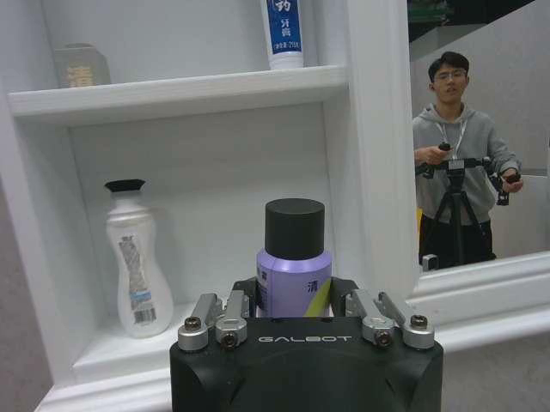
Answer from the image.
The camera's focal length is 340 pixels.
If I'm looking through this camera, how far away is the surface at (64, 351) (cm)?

27.8 centimetres

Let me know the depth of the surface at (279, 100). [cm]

32.8 centimetres

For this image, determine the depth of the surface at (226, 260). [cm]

37.4 centimetres

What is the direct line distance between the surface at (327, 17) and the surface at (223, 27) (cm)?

12.0 centimetres

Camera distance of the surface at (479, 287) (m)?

0.304 metres

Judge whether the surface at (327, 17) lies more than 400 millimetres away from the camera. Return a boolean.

false

